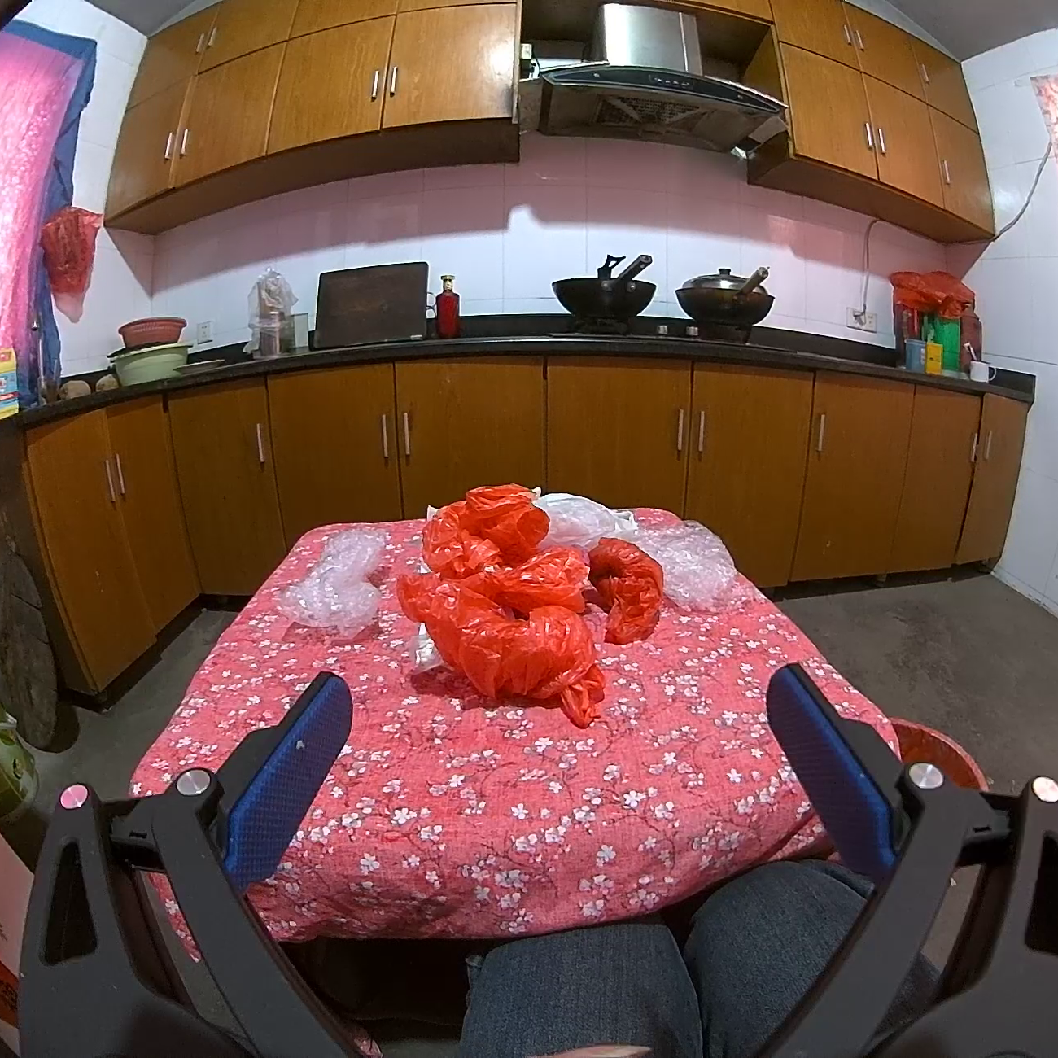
- Before I do anything, I need to know how wide the orange bag near (627, 578) is. In cm, please.
- 6.0 cm
- How far is the orange bag near (627, 578) located from the red flowered cloth near (461, 813) in cm?
- 24.7 cm
- Which is nearer to the camera, would you say: the orange bag near (627, 578) or the red flowered cloth near (461, 813)?
- The red flowered cloth
